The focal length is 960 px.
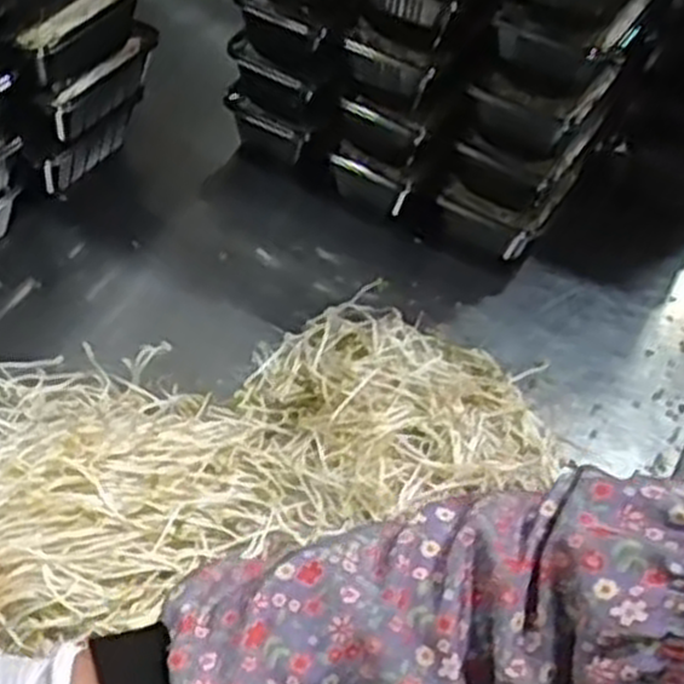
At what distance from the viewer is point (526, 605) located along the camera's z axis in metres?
0.40

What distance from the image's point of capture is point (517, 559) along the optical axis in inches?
15.55

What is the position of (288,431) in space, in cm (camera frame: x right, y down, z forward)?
(-4.6, 7.7, 82.2)

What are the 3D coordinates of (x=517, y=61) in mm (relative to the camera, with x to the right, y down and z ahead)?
(150, -243, 870)

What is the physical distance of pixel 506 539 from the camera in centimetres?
40.4

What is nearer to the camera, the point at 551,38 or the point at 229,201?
the point at 551,38

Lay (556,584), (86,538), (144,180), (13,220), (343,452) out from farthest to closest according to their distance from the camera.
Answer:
(144,180) → (13,220) → (343,452) → (86,538) → (556,584)

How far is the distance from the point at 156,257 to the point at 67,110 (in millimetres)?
168

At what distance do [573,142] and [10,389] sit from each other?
56.5cm

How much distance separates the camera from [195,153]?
1137 millimetres

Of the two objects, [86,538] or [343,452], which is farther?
[343,452]

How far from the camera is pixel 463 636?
15.69 inches

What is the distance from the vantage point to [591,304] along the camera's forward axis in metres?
1.00

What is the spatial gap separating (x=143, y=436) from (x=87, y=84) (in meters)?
0.39

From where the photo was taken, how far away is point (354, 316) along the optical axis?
92.8 cm

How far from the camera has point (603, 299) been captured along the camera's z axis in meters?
1.01

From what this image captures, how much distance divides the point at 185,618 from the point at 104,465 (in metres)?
0.37

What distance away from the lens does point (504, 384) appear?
0.88 metres

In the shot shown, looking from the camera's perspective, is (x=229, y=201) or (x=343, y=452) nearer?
(x=343, y=452)

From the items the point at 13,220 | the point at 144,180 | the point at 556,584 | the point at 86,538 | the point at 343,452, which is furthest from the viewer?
the point at 144,180

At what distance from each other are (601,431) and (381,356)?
21.2cm

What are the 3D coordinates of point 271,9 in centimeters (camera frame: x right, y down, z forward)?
(-7.1, -32.7, 96.0)

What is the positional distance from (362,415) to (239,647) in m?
0.44
